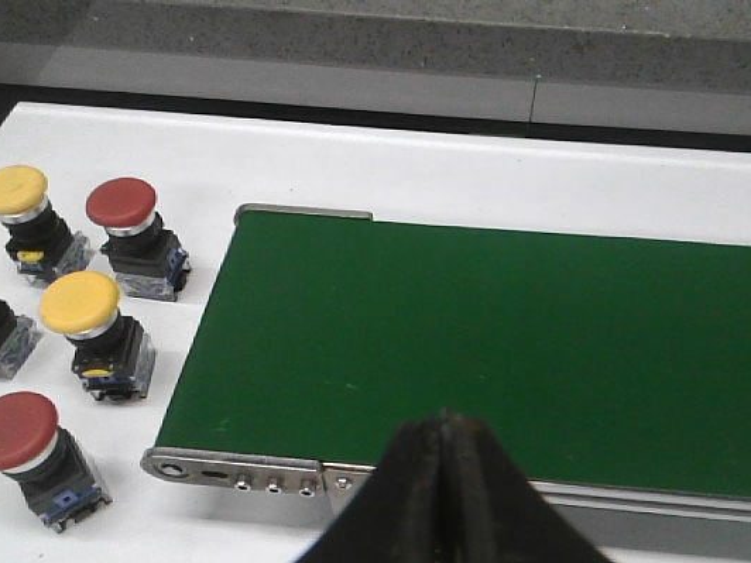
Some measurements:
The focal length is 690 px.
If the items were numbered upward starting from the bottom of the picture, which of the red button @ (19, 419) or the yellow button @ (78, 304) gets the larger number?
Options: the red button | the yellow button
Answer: the yellow button
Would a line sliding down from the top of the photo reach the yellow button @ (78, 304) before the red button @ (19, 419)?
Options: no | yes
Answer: yes
